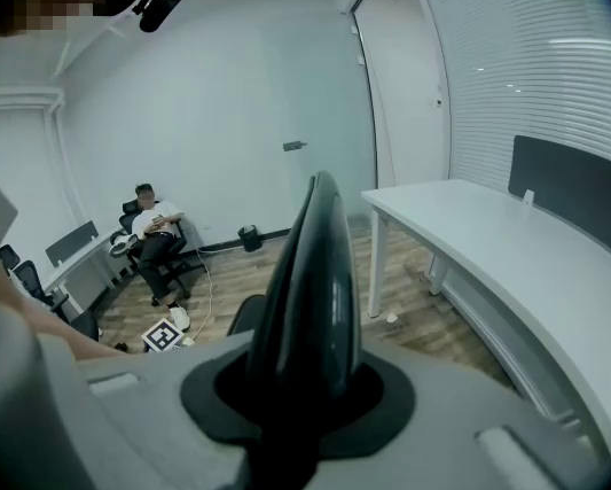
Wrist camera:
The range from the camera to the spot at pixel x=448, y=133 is 0.7 metres.
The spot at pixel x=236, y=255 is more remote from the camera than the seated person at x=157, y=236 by 0.7 metres.
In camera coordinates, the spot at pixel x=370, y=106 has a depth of 1.3 metres.
